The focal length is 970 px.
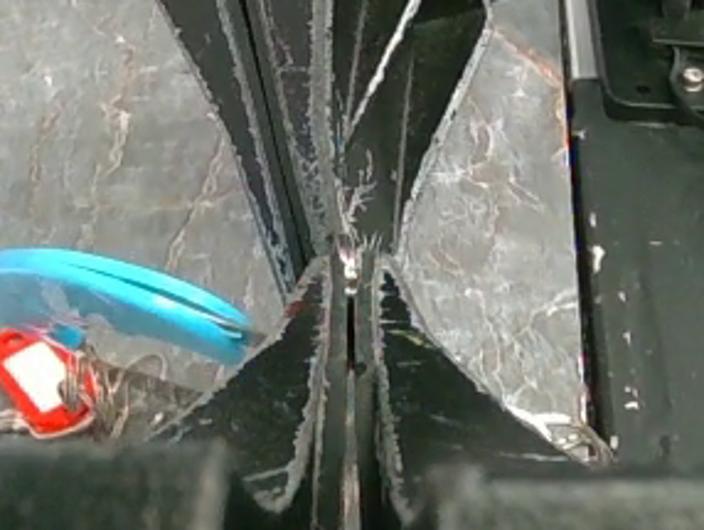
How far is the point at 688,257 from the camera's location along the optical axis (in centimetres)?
33.7

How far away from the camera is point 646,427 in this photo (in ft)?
0.972

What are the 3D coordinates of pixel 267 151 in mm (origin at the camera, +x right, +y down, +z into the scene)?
(-14, -19, 162)

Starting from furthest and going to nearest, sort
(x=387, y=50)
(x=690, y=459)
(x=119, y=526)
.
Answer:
(x=690, y=459) > (x=387, y=50) > (x=119, y=526)

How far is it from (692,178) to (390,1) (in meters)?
0.220

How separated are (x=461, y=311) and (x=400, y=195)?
15.1 centimetres

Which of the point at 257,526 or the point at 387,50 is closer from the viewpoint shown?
the point at 257,526

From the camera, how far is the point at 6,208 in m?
0.358

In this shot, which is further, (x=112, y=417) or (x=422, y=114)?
(x=112, y=417)

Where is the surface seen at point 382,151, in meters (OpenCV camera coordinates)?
(0.006, -0.021, 0.176)

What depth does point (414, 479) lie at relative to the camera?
0.071 meters

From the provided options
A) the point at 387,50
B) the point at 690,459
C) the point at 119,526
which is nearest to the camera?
the point at 119,526

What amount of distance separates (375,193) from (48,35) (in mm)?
304

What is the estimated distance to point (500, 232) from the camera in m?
0.348

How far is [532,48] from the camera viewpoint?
16.37 inches

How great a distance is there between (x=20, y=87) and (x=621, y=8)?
0.854ft

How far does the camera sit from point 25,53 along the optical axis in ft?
1.371

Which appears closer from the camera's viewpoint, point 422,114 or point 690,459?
point 422,114

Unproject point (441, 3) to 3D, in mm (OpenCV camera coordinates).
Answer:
(18, -53, 191)

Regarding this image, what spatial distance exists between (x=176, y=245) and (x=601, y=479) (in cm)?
32.0

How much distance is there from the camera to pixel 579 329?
0.321 meters

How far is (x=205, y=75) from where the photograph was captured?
0.164 m
